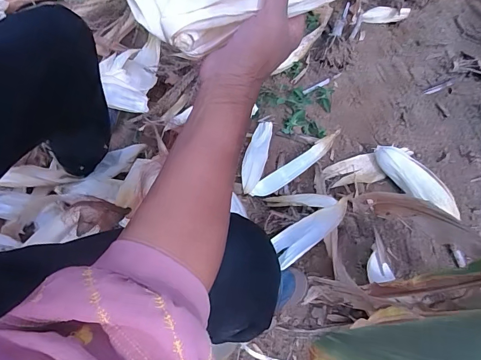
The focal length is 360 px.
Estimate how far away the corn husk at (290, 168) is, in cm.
82.4
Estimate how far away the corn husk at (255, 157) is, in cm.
84.6
